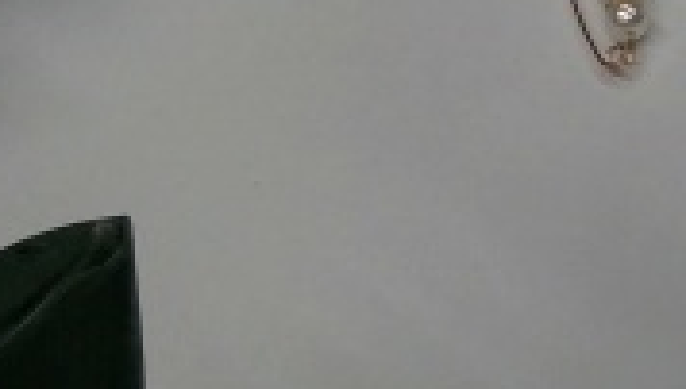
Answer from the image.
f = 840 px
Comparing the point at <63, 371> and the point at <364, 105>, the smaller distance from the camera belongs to the point at <63, 371>.
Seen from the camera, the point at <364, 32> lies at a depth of 10.4 inches.
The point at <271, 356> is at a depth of 7.7 inches.
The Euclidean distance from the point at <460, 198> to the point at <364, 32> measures 3.2 inches.
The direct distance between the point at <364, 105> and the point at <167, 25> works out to 3.8 inches.
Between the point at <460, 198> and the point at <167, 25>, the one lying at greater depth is the point at <167, 25>.
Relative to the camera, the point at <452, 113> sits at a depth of 9.0 inches.
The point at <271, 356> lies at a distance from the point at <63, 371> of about 4.8 inches.
